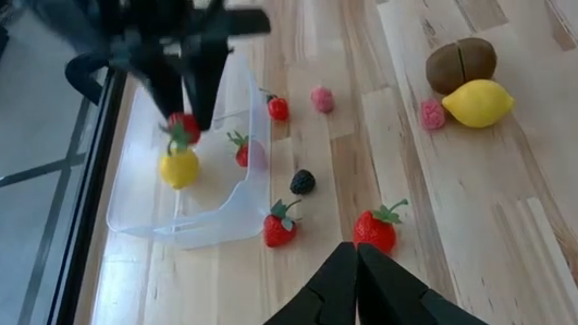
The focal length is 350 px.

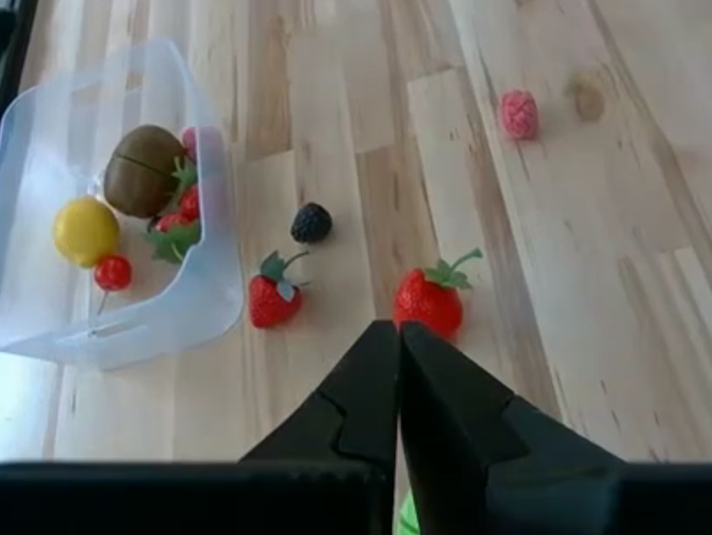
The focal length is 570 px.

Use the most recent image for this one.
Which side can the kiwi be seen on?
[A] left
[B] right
[A] left

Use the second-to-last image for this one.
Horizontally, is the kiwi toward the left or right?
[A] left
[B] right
[B] right

